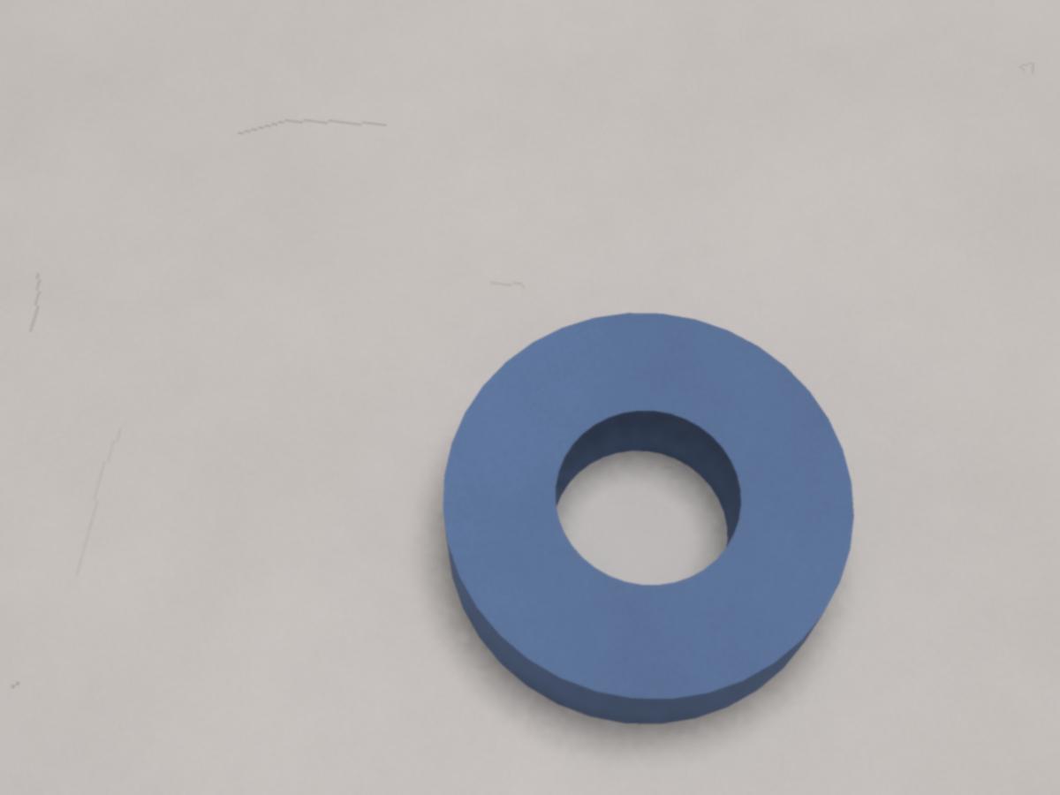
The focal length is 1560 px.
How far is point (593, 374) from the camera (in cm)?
27.7
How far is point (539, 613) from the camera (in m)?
0.259
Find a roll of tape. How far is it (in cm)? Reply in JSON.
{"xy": [687, 420], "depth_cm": 27.4}
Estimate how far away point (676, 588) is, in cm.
26.1
